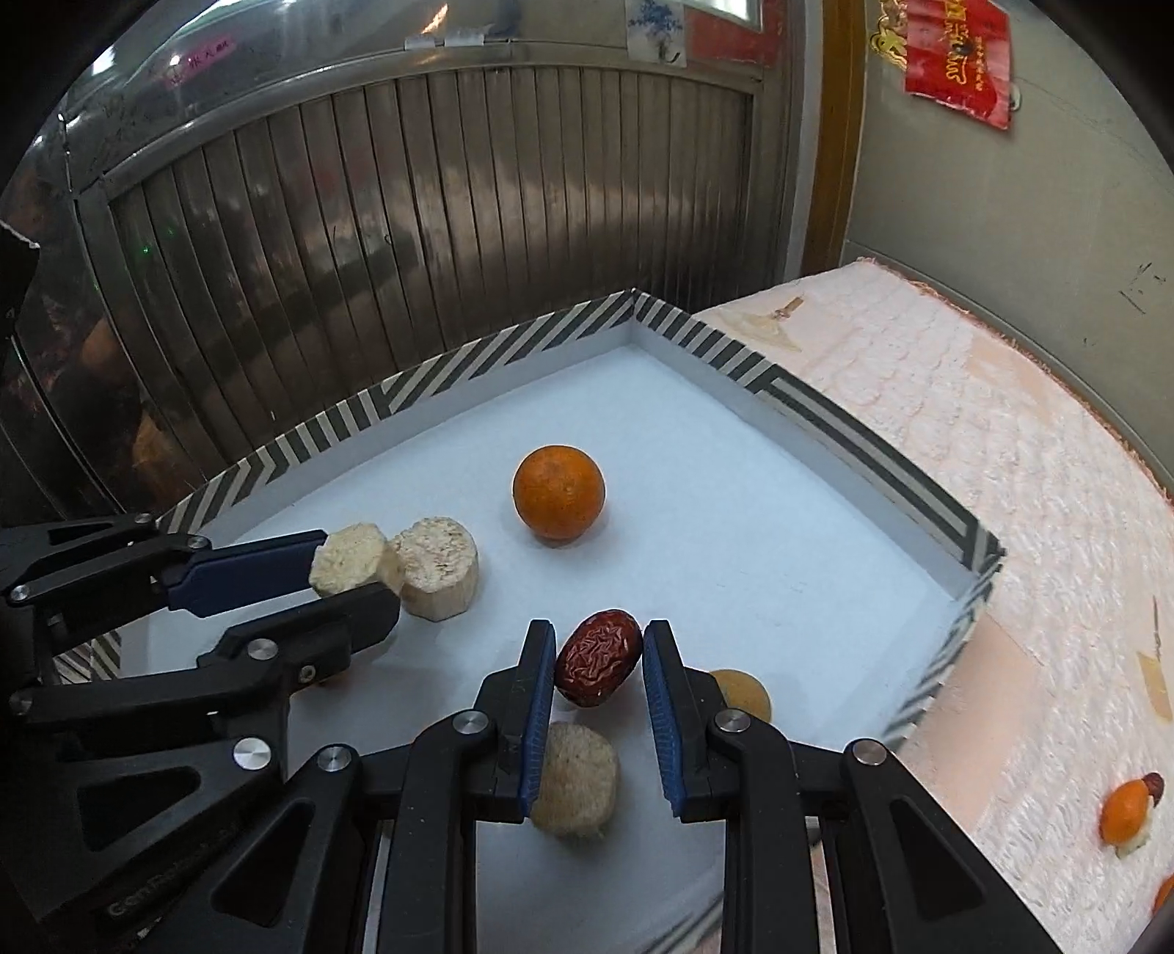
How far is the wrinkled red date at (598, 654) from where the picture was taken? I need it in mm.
around 115 millimetres
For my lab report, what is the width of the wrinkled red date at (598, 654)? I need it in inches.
around 0.7 inches
